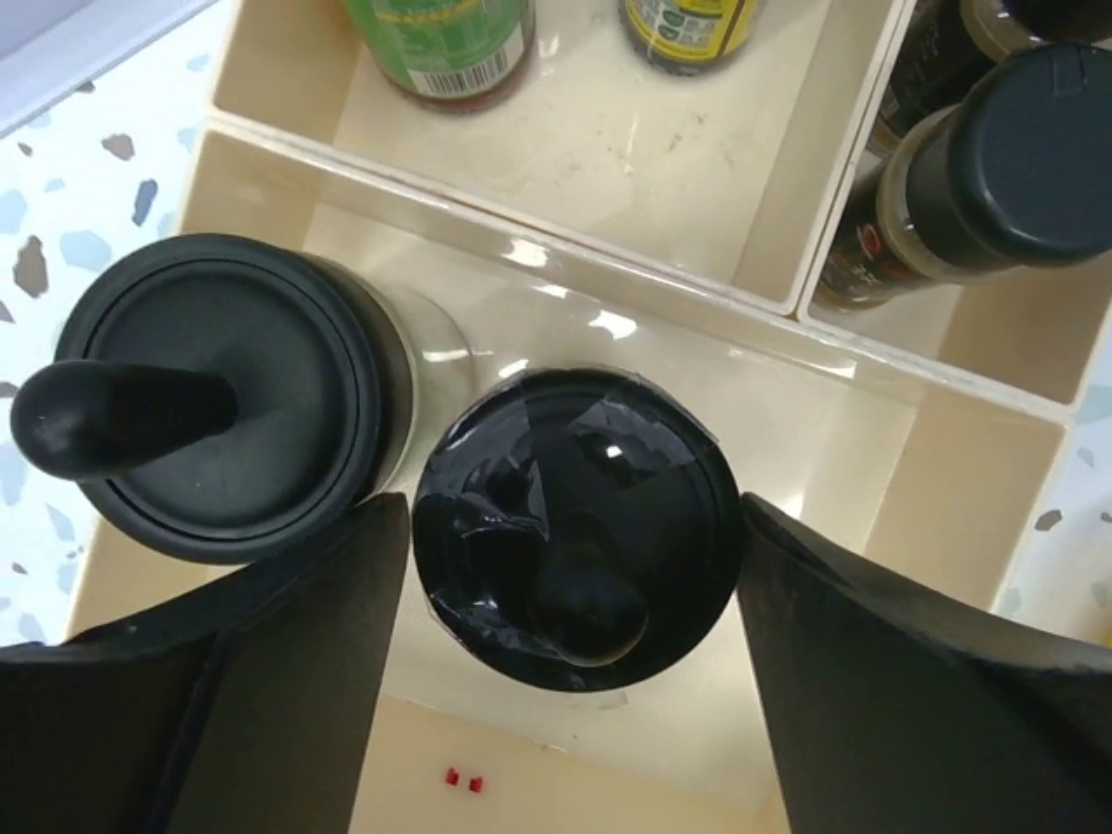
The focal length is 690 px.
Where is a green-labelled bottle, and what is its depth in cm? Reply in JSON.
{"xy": [443, 44], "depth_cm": 17.5}
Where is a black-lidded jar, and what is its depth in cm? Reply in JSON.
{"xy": [574, 461], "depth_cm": 11.7}
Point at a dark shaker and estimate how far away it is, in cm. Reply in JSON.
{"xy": [1025, 148], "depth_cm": 12.5}
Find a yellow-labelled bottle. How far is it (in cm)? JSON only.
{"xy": [695, 26], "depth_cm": 19.0}
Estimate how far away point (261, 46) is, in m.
0.170
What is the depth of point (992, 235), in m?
0.129
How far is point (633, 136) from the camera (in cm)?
22.6
